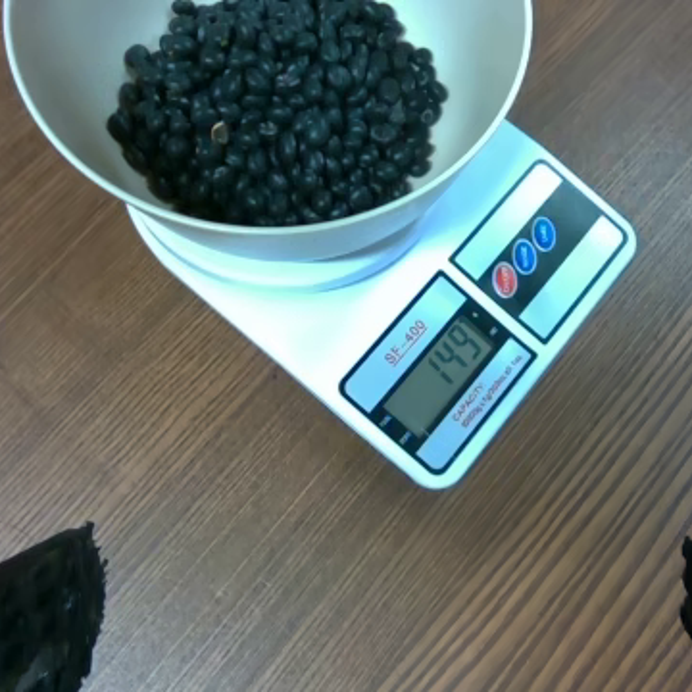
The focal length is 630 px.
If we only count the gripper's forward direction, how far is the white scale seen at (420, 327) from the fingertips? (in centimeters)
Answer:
17 centimeters along the approach axis.
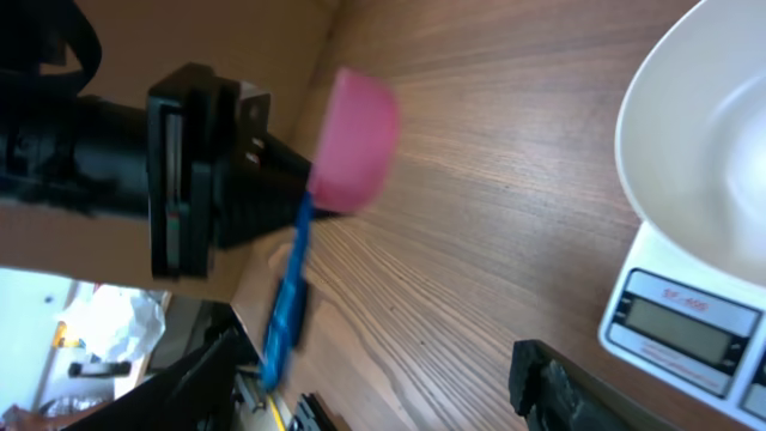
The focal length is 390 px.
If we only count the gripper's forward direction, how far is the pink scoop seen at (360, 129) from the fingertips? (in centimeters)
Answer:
11 centimeters along the approach axis.
